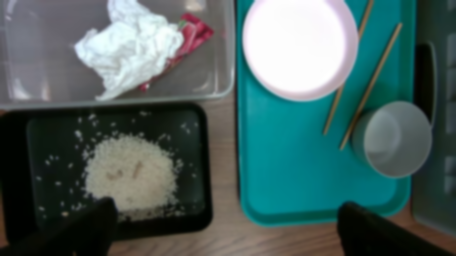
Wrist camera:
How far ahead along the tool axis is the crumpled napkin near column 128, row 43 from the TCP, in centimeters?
25.0 cm
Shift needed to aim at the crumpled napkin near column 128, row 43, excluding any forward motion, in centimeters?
Left by 13.1 cm; up by 4.0 cm
